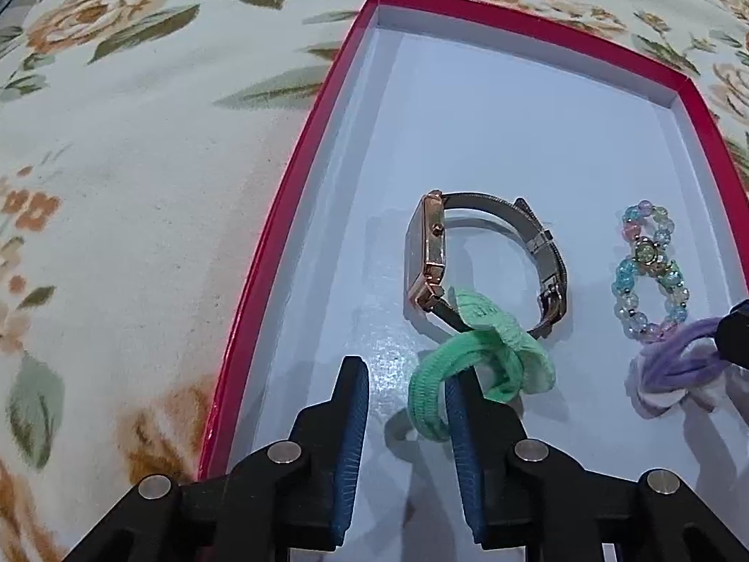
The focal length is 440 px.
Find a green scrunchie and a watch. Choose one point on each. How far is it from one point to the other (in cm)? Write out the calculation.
Green scrunchie: at (522, 366), depth ≈ 12.2 cm
Watch: at (427, 225), depth ≈ 14.3 cm
Difference across the image ≈ 5.0 cm
Depth difference = 14.3 − 12.2 = 2.1 cm
Total distance = √(difference across the image² + depth difference²) = √(5.0² + 2.1²) = 5.4 cm
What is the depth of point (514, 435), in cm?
8.5
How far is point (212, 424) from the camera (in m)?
0.103
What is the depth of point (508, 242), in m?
0.171
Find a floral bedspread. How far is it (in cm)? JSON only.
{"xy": [97, 168], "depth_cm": 18.7}
